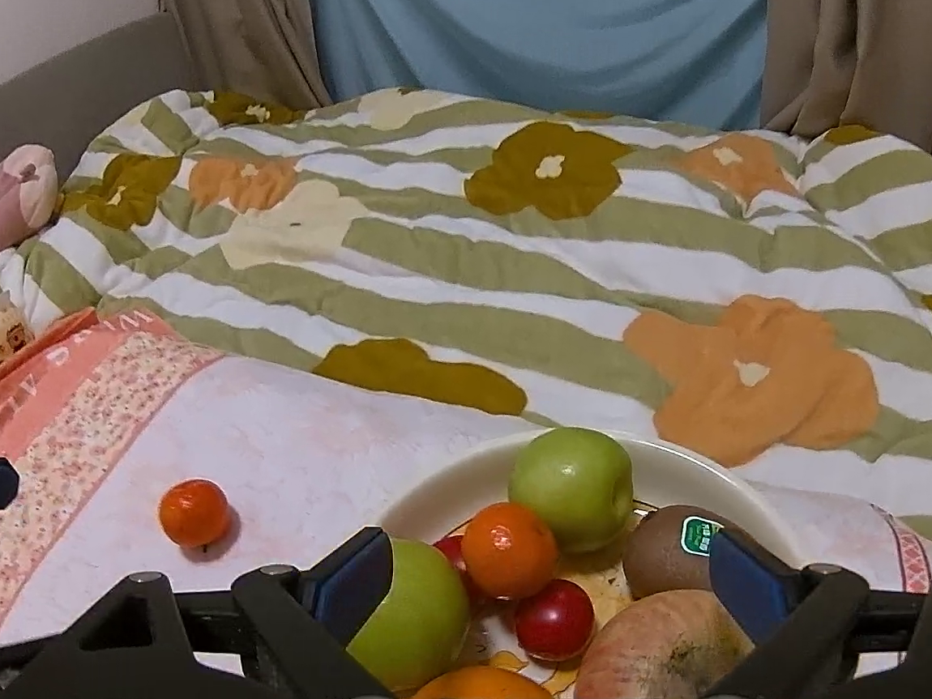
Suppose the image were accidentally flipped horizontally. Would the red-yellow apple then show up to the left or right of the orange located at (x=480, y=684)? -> left
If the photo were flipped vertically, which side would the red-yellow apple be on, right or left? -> right
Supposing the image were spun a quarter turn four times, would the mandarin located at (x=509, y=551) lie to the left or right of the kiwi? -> left
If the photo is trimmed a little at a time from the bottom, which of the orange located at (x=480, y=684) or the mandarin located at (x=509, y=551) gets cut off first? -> the orange
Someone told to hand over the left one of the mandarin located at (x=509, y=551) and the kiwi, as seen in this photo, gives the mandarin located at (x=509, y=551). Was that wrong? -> no
